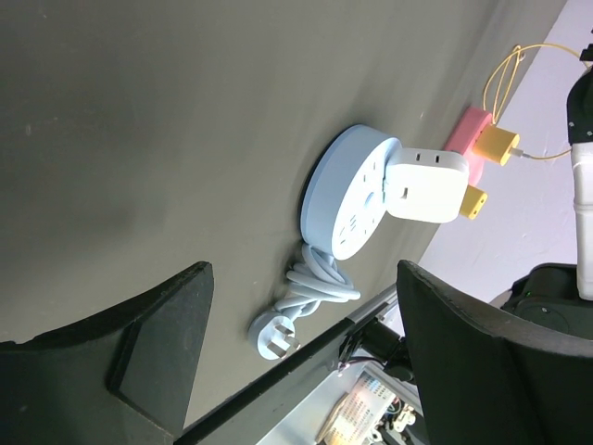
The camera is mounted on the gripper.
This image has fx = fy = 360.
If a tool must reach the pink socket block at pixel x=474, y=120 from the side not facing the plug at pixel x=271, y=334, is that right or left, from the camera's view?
right

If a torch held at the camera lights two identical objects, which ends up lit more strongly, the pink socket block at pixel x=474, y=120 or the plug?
the plug

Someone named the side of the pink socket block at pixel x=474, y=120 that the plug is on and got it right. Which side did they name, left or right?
left

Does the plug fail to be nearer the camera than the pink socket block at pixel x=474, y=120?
no

